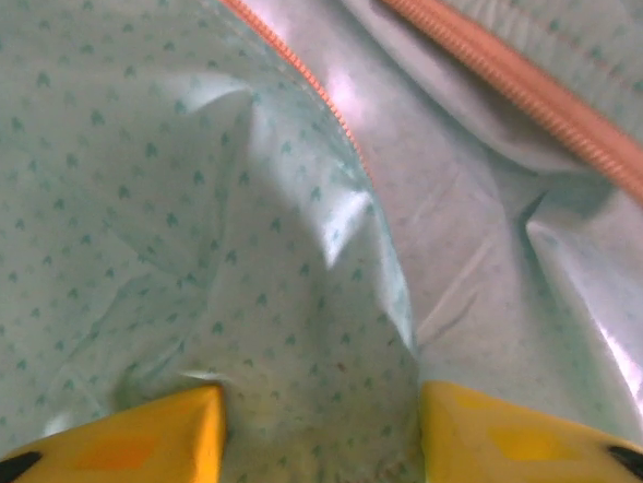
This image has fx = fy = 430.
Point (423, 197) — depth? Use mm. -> Approx. 106 mm.
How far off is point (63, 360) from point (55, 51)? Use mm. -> Approx. 65 mm.
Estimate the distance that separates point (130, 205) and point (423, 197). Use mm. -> Approx. 67 mm.
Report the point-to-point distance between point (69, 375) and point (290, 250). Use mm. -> Approx. 55 mm.
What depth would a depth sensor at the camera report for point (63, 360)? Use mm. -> Approx. 89 mm.
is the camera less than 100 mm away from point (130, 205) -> Yes.
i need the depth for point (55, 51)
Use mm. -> Approx. 87 mm.
